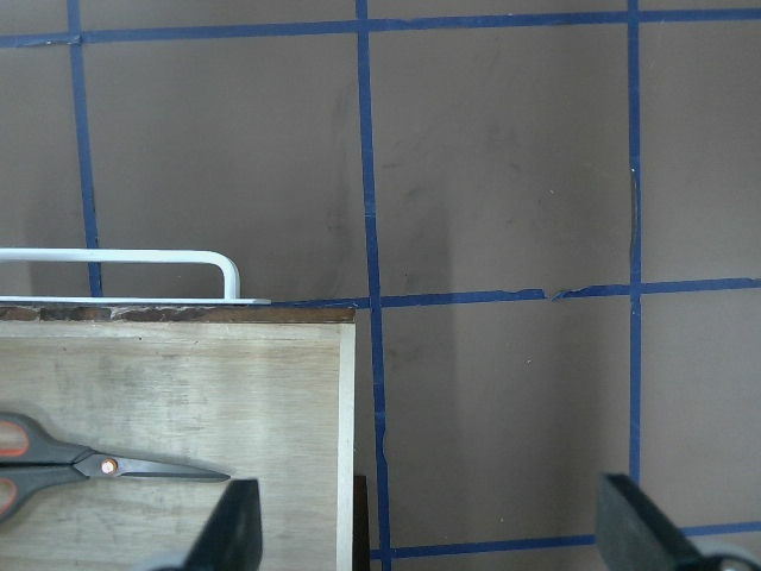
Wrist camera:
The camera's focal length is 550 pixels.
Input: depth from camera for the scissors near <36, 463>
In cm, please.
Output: 36.1 centimeters
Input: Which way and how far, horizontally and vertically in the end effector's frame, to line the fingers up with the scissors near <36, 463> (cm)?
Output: 24.2 centimeters left, 7.7 centimeters down
